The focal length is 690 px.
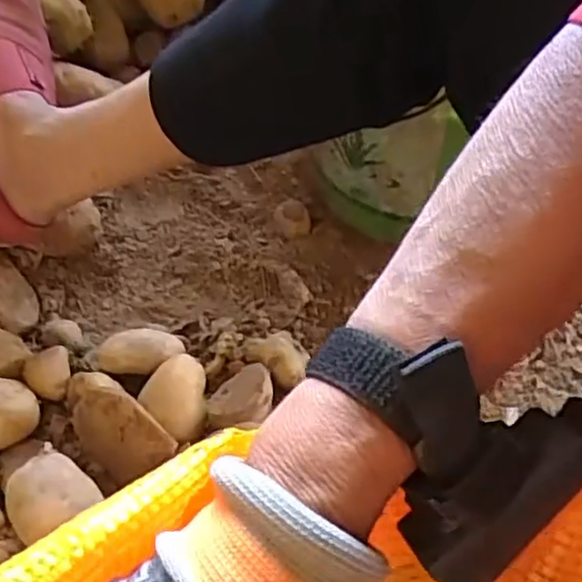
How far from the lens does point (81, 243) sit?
64.4cm

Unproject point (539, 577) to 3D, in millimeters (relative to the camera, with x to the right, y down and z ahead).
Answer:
(90, 104, 247)

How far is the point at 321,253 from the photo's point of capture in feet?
2.18

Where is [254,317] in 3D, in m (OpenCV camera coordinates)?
(-0.034, 0.025, 0.628)

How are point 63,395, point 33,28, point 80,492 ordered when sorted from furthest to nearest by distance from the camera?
point 33,28
point 63,395
point 80,492

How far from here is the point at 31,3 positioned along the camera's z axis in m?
0.63

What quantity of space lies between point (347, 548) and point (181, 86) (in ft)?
1.13

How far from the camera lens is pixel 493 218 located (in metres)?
0.23

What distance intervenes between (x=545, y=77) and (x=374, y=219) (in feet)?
1.36

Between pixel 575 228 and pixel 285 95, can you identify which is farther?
pixel 285 95

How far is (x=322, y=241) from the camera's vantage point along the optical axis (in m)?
0.67

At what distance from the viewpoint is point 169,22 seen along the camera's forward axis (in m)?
0.76

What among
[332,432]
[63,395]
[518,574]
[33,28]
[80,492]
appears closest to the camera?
[332,432]

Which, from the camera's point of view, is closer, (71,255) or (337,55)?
(337,55)

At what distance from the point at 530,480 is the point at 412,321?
66mm

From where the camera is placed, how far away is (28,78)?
1.901 feet

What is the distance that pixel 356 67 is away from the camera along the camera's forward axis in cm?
41.7

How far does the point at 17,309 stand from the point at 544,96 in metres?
0.51

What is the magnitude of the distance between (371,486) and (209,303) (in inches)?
17.76

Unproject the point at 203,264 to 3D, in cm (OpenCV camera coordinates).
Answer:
(-8.6, -2.5, 67.5)

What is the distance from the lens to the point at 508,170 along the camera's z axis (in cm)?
22.9

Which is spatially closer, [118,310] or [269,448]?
[269,448]

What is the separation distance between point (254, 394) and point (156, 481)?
0.951ft
